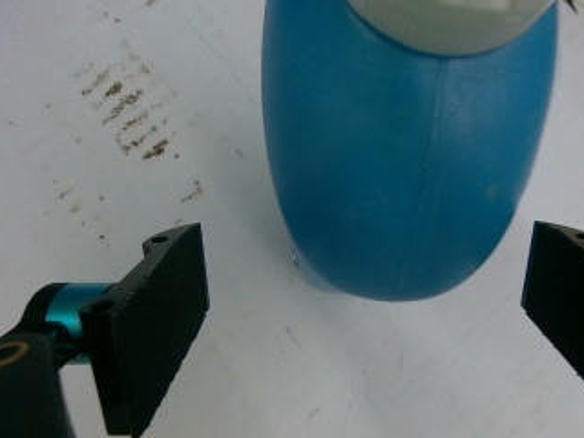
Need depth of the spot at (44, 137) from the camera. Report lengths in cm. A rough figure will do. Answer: 23 centimetres
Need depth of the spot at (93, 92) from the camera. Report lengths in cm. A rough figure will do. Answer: 24 centimetres
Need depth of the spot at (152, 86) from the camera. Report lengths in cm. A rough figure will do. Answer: 24 centimetres
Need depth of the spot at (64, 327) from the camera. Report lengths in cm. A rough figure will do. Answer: 7 centimetres
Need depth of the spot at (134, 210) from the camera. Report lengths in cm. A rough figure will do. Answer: 23 centimetres
